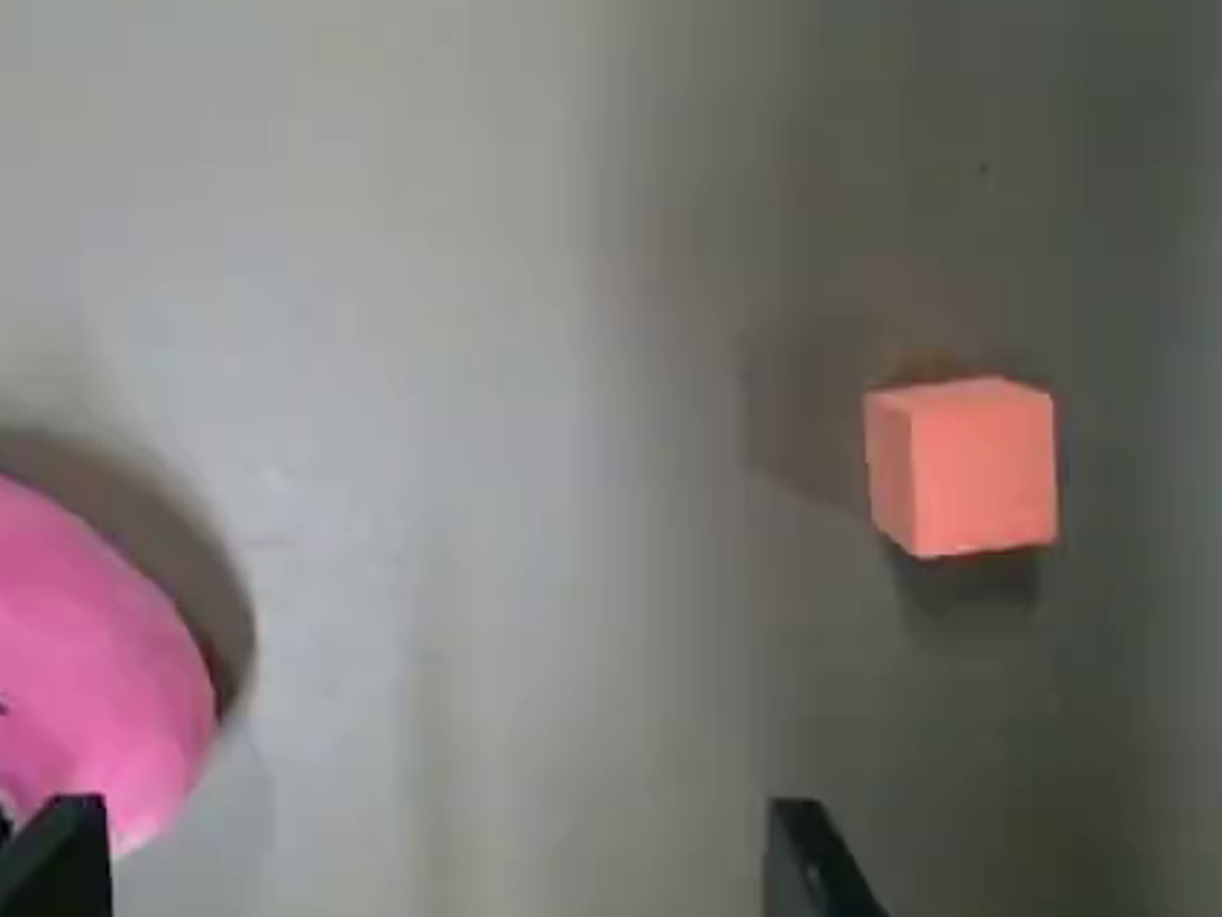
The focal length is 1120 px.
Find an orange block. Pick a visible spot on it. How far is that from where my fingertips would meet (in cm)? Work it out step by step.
Where the fingertips would meet: at (443, 817), depth ≈ 15.6 cm
Orange block: at (961, 452), depth ≈ 45.6 cm
Forward = object depth - fingertip depth = 45.6 - 15.6 = 30.0 cm
Right of the fingertips ≈ 19.6 cm
Down from the fingertips ≈ -5.2 cm
Total distance = √(forward² + right² + down²) = √(30.0² + 19.6² + (-5.2)²) = 36.2 cm
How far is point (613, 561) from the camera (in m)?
0.531
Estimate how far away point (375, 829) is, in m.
0.562
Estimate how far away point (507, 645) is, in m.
0.540
